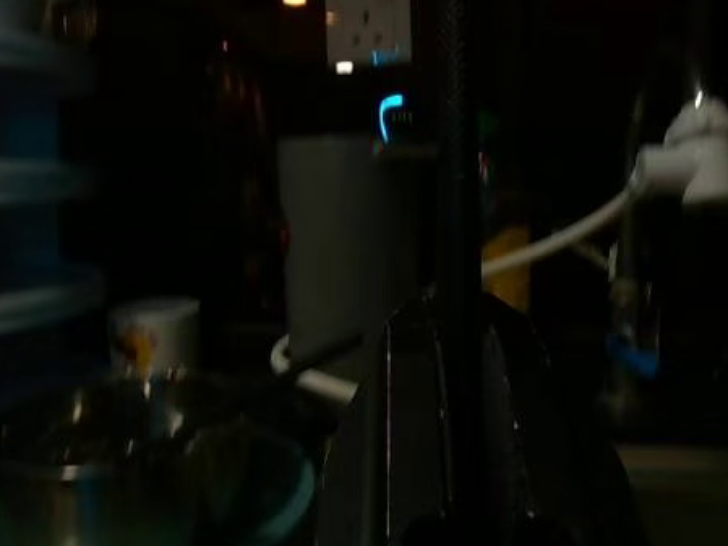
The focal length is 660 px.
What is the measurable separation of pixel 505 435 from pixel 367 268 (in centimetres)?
45.7

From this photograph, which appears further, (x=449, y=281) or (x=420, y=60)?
(x=420, y=60)

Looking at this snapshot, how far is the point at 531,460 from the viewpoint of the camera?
68 mm

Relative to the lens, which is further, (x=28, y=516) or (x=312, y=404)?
(x=312, y=404)

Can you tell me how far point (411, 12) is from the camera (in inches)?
24.97

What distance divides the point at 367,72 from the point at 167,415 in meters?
0.391

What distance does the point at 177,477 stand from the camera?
1.119 feet

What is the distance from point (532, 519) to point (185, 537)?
12.61 inches

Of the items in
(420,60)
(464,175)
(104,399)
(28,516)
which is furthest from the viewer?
(420,60)

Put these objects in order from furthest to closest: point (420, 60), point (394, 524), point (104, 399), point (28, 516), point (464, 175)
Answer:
point (420, 60)
point (104, 399)
point (28, 516)
point (464, 175)
point (394, 524)

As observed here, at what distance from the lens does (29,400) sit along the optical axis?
0.411m

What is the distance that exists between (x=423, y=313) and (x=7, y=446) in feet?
1.181

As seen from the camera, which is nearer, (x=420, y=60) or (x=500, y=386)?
(x=500, y=386)

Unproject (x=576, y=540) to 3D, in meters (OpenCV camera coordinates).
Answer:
(0.020, 0.025, 0.062)

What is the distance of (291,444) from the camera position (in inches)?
17.05

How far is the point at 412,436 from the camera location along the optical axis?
0.073m

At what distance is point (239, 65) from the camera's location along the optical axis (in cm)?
67.5

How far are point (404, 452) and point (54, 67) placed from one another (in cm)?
60.7

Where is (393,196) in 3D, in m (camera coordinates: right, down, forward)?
(0.024, -0.062, 0.524)

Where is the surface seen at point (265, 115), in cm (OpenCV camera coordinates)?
(-10.2, -16.5, 67.8)

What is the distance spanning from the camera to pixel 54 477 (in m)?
0.325

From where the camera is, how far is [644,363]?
507 mm

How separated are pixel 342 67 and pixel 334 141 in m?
0.182
